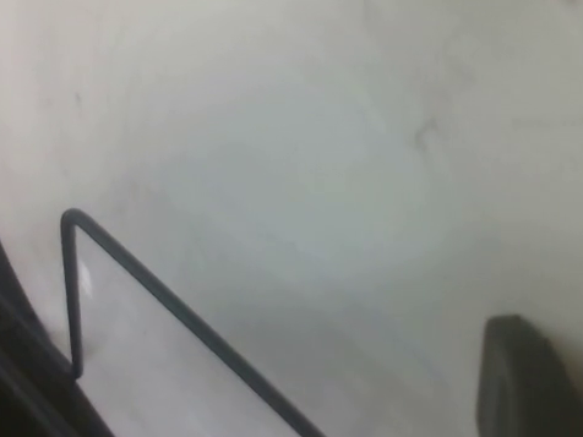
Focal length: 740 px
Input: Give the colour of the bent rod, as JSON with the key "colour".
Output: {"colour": "dark grey"}
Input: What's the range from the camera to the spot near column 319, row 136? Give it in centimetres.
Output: 12.1 cm.
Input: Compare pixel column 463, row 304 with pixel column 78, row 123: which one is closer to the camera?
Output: Pixel column 463, row 304.
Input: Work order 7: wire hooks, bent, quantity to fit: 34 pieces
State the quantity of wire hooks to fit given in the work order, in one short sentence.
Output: The work order calls for 34 pieces.
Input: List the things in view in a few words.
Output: bent wire or rod, pale marked surface, dark edge at lower left, blurry dark shape at lower right
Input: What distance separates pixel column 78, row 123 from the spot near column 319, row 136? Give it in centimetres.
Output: 7.5 cm.
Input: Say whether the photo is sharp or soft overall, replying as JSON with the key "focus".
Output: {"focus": "soft"}
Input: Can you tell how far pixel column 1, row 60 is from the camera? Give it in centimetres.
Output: 17.8 cm.
